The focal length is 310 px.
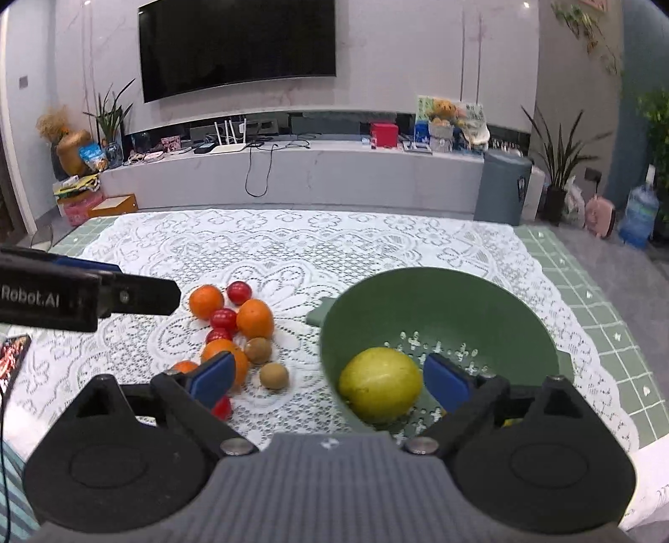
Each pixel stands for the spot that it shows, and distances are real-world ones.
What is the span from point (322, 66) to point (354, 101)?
0.280 m

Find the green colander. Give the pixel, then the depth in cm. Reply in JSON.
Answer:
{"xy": [440, 300], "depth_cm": 31.0}

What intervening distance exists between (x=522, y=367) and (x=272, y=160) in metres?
1.573

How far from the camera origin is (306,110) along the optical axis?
1.667 m

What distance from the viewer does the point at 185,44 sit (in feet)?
4.346

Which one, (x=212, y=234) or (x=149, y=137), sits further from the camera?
(x=149, y=137)

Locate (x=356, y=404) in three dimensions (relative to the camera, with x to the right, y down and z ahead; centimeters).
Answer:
(1.7, 10.1, 22.4)

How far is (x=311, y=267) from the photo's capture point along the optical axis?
1.498ft

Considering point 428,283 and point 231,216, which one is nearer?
point 428,283

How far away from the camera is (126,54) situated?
136.4 cm

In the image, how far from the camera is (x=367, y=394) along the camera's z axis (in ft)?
0.728

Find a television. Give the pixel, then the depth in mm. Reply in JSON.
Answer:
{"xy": [237, 44], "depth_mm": 1341}

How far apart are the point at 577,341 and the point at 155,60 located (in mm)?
2238

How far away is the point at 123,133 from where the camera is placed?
173.0 cm

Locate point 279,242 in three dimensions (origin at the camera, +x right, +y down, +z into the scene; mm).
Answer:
(-91, -48, 516)

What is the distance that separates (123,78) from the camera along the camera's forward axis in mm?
1464

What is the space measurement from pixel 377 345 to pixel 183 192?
1.769m

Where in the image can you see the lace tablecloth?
[293, 236]

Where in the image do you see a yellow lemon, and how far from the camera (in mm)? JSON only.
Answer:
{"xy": [379, 384], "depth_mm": 224}

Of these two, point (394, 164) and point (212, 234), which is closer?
point (212, 234)

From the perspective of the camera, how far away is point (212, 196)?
1.706 meters
